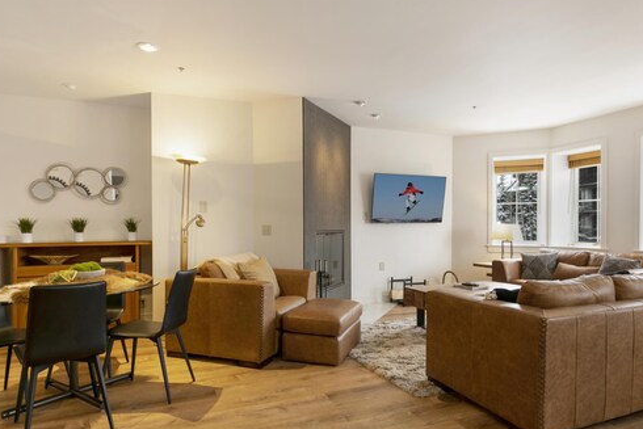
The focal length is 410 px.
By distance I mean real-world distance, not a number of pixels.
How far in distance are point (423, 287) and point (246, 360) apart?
2.03 metres

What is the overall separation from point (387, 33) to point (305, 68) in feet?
3.16

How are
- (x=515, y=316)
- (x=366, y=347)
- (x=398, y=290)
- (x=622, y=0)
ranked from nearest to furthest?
(x=515, y=316), (x=622, y=0), (x=366, y=347), (x=398, y=290)

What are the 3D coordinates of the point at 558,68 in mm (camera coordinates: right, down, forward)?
(2197, -1344, 3820)

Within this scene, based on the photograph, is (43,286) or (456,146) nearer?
(43,286)

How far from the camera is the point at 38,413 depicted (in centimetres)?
261

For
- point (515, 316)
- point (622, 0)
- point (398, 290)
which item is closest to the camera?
point (515, 316)

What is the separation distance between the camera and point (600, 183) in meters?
5.55

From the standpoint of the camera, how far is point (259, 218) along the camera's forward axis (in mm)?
4892

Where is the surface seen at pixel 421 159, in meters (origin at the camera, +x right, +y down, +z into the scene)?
(1.60, -0.87, 6.57)

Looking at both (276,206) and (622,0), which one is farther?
(276,206)

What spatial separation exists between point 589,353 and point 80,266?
3.17 meters

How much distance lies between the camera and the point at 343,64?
3773 millimetres

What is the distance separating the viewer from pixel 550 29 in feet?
9.98

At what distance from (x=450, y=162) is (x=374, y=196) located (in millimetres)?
1566

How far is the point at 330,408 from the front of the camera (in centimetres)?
258

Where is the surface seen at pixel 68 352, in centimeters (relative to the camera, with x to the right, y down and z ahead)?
(-137, 75, 227)

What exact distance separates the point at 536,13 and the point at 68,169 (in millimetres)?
4850

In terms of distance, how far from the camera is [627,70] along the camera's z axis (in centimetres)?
385

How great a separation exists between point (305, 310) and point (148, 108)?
323 centimetres

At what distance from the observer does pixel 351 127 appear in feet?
20.2

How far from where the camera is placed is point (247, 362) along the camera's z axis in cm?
340

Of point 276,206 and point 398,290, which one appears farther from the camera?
point 398,290
